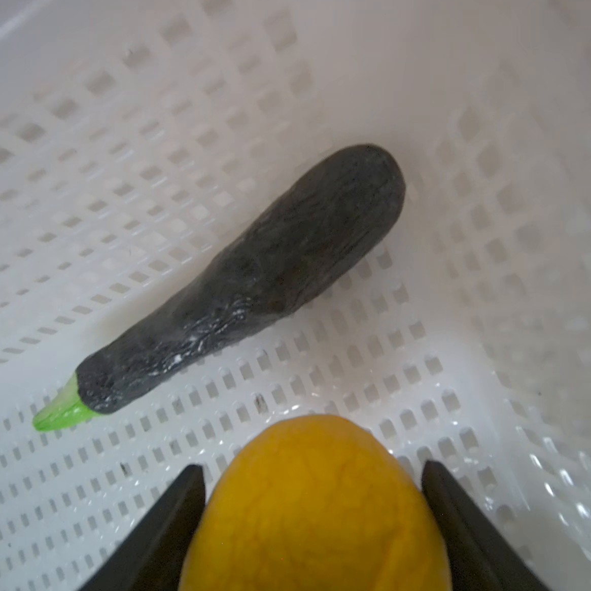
> When the white basket at (x=55, y=142) is dragged toward the photo's centre, which side of it trails, left or right?
left
> Relative to the white basket at (x=55, y=142), is the camera's pointing error a leftward one?
no
